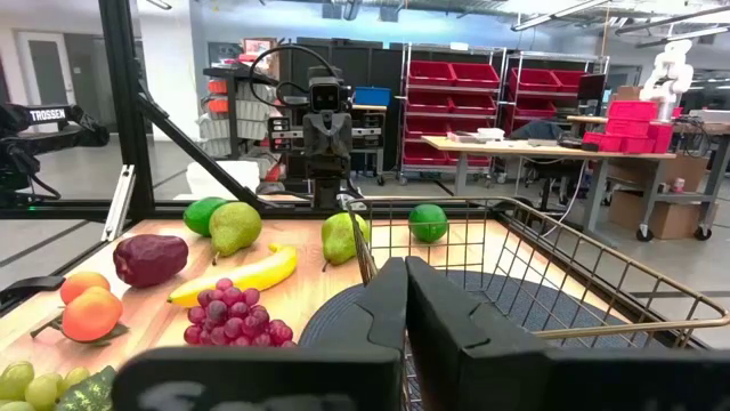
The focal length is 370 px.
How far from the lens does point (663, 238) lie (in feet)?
10.139

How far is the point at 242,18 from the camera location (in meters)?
5.117

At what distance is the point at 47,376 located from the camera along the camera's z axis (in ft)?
0.849

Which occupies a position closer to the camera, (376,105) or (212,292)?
(212,292)

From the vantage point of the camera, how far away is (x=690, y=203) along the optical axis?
9.913ft

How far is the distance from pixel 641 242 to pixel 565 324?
3.298 metres

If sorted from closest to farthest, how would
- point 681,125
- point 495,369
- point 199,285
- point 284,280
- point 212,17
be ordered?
point 495,369
point 199,285
point 284,280
point 681,125
point 212,17

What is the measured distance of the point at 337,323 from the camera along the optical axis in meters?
0.066

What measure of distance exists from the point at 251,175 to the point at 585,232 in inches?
109.99

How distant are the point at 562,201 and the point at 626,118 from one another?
108.0 cm

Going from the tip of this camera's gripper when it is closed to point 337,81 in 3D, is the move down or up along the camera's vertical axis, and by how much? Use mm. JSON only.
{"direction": "up", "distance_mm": 219}

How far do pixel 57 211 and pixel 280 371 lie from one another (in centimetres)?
89.7

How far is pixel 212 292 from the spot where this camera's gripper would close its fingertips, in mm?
322

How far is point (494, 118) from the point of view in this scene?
14.741ft

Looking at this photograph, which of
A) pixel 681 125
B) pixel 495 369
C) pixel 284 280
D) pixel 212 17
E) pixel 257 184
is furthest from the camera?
pixel 212 17

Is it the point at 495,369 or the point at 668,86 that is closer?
the point at 495,369

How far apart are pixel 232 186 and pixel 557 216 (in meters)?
3.160

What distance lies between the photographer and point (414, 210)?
0.660 m

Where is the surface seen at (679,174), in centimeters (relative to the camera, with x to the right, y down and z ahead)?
(255.3, -27.6, 297.6)

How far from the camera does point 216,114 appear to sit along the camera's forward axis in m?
2.575

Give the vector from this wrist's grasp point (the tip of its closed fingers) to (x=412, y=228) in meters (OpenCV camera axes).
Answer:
(0.071, 0.019, 0.545)

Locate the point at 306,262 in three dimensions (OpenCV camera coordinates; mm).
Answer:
(-92, 83, 565)

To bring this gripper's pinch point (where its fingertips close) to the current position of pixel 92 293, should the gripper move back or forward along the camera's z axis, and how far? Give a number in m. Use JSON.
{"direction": "forward", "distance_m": 0.248}

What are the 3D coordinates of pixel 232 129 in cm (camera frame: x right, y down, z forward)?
(-95.1, -55.4, 260.4)

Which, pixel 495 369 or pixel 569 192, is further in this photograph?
pixel 569 192

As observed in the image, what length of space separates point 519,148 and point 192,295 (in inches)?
103.71

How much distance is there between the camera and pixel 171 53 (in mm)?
5181
